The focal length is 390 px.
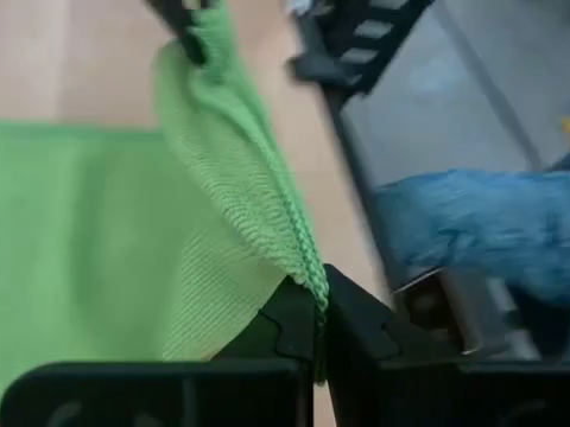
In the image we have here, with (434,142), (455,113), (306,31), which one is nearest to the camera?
(306,31)

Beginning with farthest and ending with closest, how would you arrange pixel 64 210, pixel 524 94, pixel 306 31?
1. pixel 524 94
2. pixel 306 31
3. pixel 64 210

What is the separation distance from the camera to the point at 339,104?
0.32 meters

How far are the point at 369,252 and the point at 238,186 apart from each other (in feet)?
0.49

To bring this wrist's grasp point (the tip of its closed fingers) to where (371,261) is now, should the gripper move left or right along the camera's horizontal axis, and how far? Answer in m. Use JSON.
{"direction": "right", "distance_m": 0.047}

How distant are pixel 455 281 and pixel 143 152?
0.19 meters

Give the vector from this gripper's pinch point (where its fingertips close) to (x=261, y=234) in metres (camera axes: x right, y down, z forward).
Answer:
(-0.015, -0.014, 0.002)

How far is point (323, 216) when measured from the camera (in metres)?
0.26

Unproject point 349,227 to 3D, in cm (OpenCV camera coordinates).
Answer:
(4.3, 0.9, 25.7)

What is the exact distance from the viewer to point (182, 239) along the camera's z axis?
21.4 centimetres

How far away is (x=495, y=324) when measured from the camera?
0.19 metres

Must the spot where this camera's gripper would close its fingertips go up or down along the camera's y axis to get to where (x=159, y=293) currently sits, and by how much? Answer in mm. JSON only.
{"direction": "down", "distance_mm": 21}

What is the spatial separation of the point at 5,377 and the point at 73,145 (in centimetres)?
12.8

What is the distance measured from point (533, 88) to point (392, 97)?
3.484 feet

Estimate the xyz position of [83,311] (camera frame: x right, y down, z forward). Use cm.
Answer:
(-9.6, 4.6, 17.9)

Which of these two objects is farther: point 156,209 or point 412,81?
point 412,81

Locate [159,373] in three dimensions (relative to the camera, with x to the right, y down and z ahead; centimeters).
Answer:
(-1.1, 1.4, 3.4)

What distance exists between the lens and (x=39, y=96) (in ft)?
0.76

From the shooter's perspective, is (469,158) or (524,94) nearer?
(469,158)

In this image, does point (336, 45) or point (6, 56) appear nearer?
point (6, 56)

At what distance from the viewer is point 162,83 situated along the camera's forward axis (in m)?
0.16

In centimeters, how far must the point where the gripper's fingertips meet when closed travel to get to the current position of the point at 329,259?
13.1

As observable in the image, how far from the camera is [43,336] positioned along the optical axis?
0.17 m

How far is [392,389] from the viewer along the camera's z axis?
0.171ft

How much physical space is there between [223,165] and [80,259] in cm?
11.0

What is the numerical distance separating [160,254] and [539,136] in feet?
7.23

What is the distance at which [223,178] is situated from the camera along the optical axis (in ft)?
0.42
